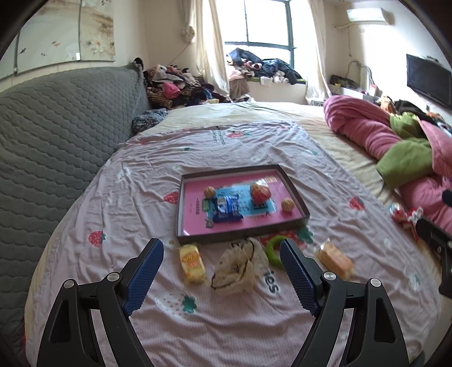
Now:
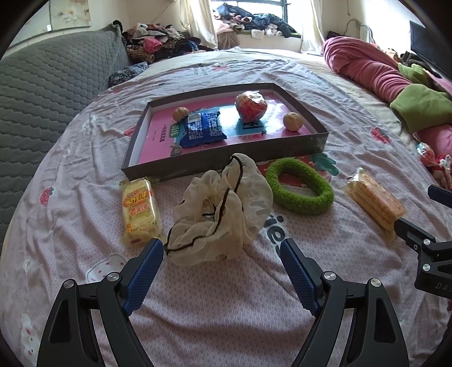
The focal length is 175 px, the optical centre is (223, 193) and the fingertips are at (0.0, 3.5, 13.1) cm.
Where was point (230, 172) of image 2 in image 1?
[247, 248]
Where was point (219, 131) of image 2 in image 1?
[239, 213]
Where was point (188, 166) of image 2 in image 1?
[218, 237]
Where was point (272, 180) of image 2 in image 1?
[269, 250]
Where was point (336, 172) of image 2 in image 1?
[311, 241]
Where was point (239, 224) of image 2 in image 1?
[251, 275]
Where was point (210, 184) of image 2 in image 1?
[236, 254]
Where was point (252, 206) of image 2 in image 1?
[258, 265]
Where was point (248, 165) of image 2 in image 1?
[257, 246]
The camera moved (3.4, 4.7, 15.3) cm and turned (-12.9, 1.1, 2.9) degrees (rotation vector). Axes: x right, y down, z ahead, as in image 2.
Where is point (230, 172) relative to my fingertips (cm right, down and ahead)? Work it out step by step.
In image 1: (247, 248)
Lens distortion: too large to triangulate
Depth ≈ 16.3 cm
Right of the camera = (x - centre x) * depth / focal length = (230 - 223) * 16.3 / 175 = 0.7 cm
Down from the camera = (y - centre y) * depth / focal length = (172 - 193) * 16.3 / 175 = -2.0 cm
From the fingertips = (right, down, depth) - fingertips = (0.7, -2.0, 16.3) - (0.0, 3.5, 13.1) = (0.7, -5.5, 3.2) cm
Between the fingers? no
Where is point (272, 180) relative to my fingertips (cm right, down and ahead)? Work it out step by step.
In image 1: (269, 250)
Lens distortion: too large to triangulate
Depth ≈ 18.6 cm
Right of the camera ≈ 5.4 cm
Down from the camera ≈ -1.4 cm
From the fingertips = (right, down, depth) - fingertips = (5.4, -1.4, 18.6) - (0.0, 3.5, 13.1) = (5.4, -4.9, 5.5) cm
Between the fingers? no
